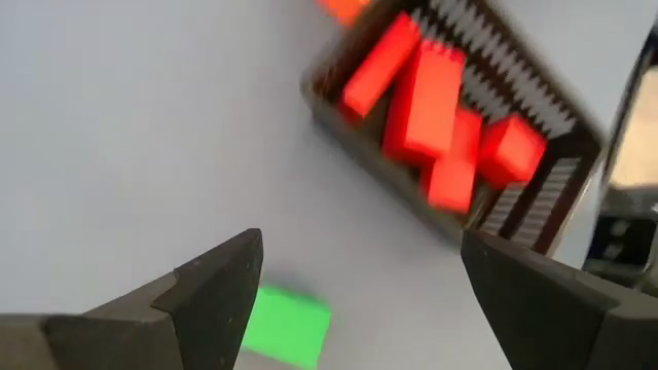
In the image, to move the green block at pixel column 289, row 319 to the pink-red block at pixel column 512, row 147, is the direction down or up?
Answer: up
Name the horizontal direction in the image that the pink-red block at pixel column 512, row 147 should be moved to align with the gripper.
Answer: left
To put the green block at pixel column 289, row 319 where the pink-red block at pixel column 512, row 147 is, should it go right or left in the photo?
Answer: right
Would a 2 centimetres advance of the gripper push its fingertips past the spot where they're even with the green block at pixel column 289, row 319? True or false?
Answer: false
